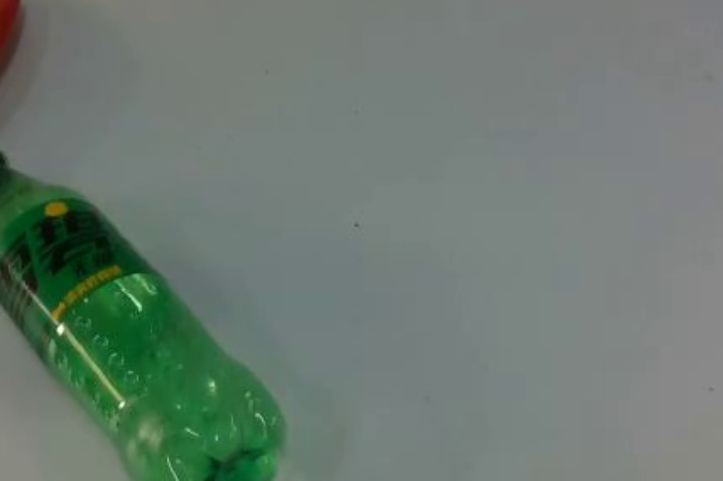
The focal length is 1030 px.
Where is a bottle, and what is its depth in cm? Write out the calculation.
Location: (195, 426)
Opposite edges: (50, 368), (154, 272)
Size in the image = √((154 − 50)² + (368 − 272)²) = 142 px
Physical size ≈ 6.1 cm
Depth = focal length × physical size / size in the image = 1030 × 6.1 / 142 = 44.2 cm
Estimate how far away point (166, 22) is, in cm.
64.7
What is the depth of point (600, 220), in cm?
52.5
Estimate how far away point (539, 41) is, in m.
0.62
